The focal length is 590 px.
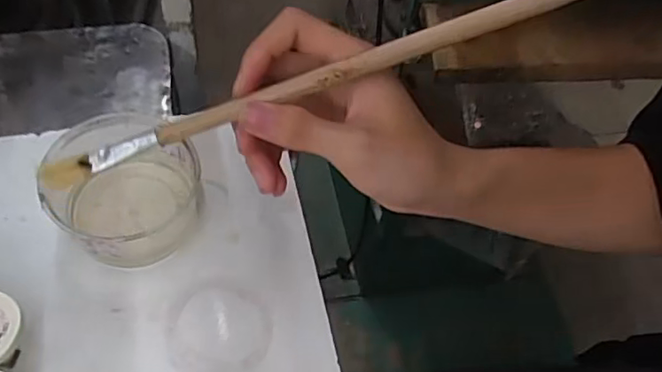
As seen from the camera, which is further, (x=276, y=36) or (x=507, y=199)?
(x=507, y=199)

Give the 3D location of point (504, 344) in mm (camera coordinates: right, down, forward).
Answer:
(320, 296, 1095)

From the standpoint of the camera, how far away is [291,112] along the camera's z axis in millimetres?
280

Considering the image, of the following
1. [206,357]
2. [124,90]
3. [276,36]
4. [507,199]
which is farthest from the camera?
[124,90]

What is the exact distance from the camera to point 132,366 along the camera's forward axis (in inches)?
16.34

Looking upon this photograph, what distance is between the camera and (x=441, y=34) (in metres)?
0.276

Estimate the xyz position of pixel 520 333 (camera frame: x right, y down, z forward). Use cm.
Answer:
(34.8, 27.5, 109.4)

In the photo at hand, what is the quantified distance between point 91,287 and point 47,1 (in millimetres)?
751

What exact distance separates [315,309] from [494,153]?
19.1 cm

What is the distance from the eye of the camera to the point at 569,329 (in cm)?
107.7

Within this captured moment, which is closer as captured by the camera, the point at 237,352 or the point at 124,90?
the point at 237,352

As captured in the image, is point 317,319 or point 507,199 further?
point 317,319

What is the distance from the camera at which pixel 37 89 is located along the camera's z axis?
57.4cm

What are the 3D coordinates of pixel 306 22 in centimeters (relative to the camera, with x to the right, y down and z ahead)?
(-1.2, -7.5, 28.1)

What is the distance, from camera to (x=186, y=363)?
420 millimetres

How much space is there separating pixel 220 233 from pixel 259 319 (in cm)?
8.1

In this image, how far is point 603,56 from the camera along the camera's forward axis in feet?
1.712

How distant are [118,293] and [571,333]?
2.916 ft

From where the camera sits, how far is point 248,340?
1.422ft

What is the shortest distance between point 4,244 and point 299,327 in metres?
0.249

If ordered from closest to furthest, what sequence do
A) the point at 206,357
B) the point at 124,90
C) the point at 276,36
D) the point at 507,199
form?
the point at 276,36 → the point at 507,199 → the point at 206,357 → the point at 124,90

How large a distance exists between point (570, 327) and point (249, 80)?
3.192 ft

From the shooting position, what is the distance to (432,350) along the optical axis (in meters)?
1.071
